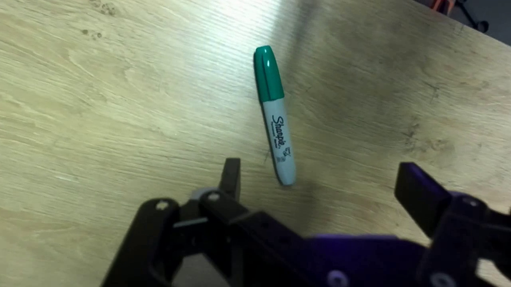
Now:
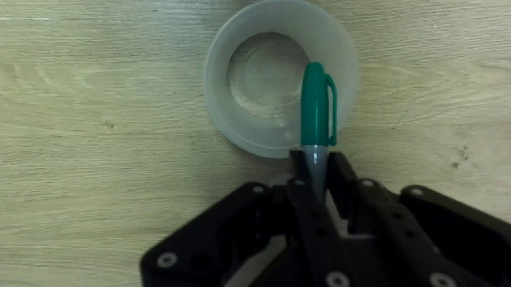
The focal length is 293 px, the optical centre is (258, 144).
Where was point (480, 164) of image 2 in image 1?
out of view
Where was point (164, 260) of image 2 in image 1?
on the gripper
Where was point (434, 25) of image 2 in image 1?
out of view
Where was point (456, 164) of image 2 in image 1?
out of view
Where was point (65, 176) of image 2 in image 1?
out of view
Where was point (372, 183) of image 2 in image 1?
on the gripper
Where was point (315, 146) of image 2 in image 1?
moved
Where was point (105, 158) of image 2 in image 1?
out of view
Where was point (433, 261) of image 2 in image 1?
on the gripper
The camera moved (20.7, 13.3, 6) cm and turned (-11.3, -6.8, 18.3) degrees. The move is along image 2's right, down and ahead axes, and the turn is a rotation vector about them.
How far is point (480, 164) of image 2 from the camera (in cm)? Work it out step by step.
Match in image 1: out of view, so can't triangulate
Depth by eye ≈ 34.1 cm
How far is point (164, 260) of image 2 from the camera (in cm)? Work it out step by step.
Match in image 1: it moves with the camera, so can't triangulate
Depth by eye ≈ 8.7 cm
